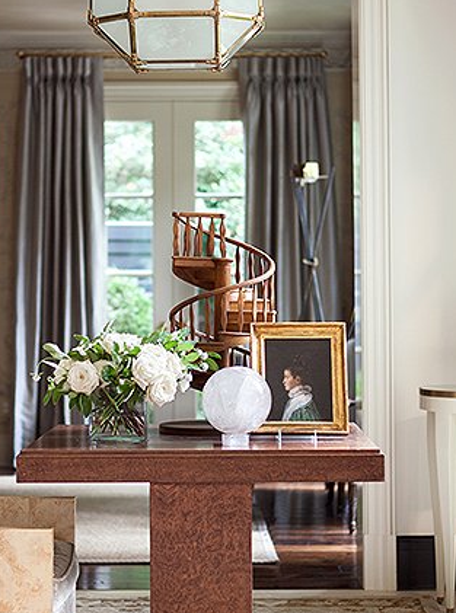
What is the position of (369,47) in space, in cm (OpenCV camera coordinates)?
(59, -109, 532)

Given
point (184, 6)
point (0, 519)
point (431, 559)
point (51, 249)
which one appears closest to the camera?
point (184, 6)

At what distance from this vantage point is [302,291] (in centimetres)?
907

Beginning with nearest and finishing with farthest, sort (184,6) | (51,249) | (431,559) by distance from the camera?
(184,6)
(431,559)
(51,249)

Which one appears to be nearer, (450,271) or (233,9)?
(233,9)

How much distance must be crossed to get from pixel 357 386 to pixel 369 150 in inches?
39.4

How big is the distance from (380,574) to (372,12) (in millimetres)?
2349

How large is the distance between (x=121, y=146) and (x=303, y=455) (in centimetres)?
623

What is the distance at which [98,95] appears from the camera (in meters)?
9.00

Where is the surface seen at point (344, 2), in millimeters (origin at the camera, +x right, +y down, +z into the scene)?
(750, -1960, 8124)

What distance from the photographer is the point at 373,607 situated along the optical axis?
4.98 m

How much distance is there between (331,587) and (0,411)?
4.32m

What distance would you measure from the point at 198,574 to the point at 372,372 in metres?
2.09

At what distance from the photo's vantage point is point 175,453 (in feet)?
10.8

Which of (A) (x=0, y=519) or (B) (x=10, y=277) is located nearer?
(A) (x=0, y=519)

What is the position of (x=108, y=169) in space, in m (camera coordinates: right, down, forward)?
(-0.87, -1.00, 9.20)

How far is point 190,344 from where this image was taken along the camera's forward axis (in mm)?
3628

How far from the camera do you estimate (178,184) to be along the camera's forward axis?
30.1 feet

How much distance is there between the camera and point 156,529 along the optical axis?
336 centimetres

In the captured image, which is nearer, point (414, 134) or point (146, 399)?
point (146, 399)

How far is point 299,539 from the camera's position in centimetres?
643

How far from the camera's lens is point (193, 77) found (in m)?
9.13

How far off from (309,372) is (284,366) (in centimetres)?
7
